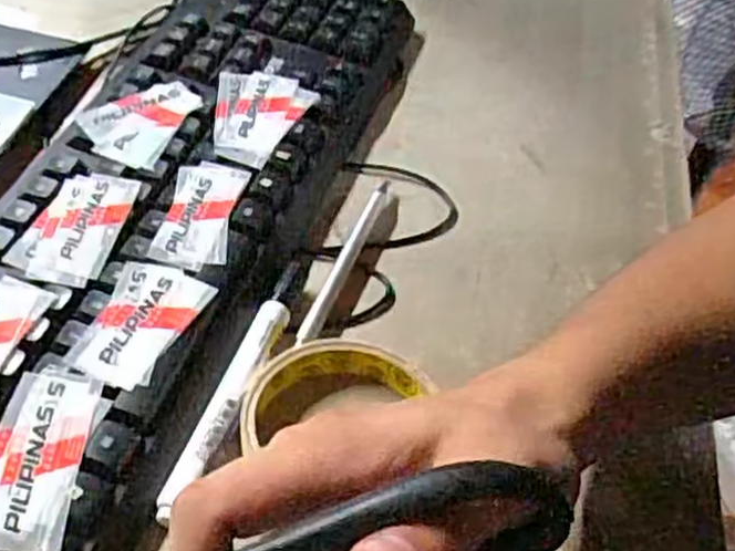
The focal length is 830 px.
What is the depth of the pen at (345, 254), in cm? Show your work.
Edges: (388, 184), (302, 346)
True size parallel to the image plane ≈ 9.5 cm
Size in the image = sqrt((388 - 302)^2 + (346 - 184)^2) = 183 px
Distance from the camera = focal length * true size / size in the image = 830 * 9.5 / 183 = 43.1 cm
